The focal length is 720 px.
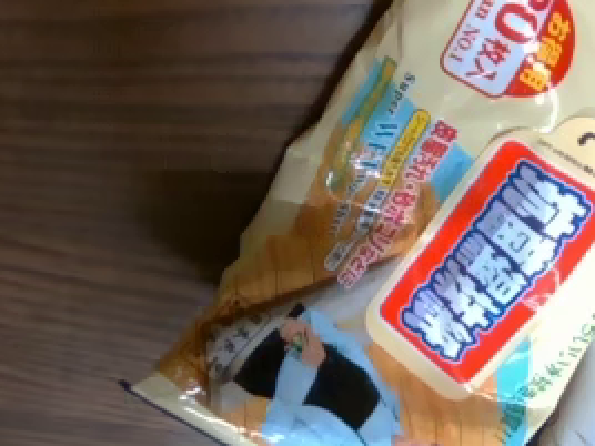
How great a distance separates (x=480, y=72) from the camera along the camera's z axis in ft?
0.66

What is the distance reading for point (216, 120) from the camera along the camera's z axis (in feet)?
0.82

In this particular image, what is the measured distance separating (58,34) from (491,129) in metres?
0.14

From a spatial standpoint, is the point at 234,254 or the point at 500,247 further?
the point at 234,254

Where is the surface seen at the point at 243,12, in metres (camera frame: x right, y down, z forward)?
(-0.017, -0.068, 0.237)

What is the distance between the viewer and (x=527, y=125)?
205 mm

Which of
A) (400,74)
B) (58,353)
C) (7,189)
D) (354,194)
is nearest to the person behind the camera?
(400,74)

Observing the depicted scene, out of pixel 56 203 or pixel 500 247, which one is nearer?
pixel 500 247

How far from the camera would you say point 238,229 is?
0.26 m

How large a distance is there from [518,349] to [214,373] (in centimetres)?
10.0

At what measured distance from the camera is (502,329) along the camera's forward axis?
233 millimetres

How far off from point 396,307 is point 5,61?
150 millimetres

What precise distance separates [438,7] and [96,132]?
4.76 inches

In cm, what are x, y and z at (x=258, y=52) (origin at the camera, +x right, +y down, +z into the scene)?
(-1.2, -5.6, 24.1)

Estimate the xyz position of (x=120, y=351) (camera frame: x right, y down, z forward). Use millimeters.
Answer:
(-65, 48, 277)

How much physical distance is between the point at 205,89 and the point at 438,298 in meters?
0.10

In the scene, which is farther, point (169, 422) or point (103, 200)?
point (169, 422)

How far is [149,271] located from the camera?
26.7 cm

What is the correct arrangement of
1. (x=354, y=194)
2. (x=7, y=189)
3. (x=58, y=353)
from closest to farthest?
(x=354, y=194)
(x=7, y=189)
(x=58, y=353)

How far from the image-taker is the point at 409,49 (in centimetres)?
20.7

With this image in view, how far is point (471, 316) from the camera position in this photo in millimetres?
237

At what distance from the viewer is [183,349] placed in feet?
0.71

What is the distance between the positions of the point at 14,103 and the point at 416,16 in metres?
0.13
